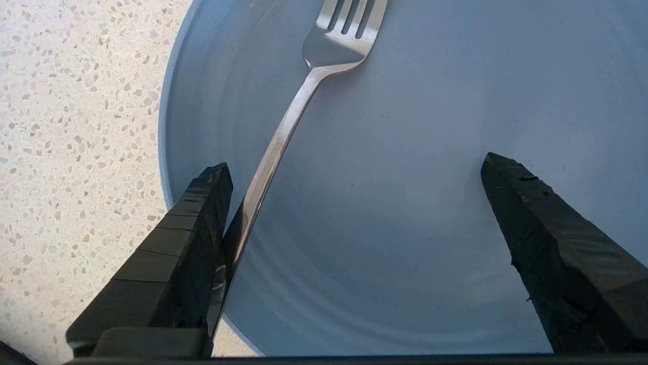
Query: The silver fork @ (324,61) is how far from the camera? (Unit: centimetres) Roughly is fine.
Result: Its depth is about 13 centimetres.
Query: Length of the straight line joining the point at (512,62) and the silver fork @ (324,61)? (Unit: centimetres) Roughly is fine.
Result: Roughly 7 centimetres in a straight line.
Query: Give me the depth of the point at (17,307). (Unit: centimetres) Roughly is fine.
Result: That's 15 centimetres.
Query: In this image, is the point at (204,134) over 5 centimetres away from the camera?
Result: yes
